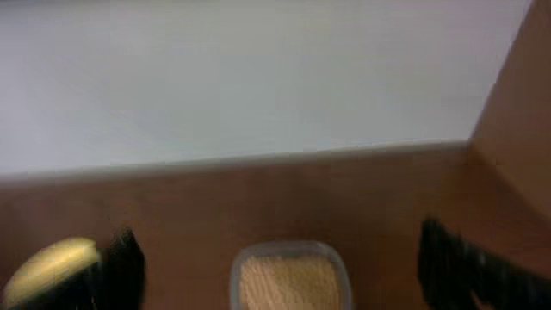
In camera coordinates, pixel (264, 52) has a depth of 0.52 meters.
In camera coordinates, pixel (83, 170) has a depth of 0.66 meters.
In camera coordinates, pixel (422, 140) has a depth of 0.68 meters.
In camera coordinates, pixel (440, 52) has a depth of 0.56 meters.
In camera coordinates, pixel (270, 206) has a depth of 0.56 meters.
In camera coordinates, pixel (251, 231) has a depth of 0.51 meters.
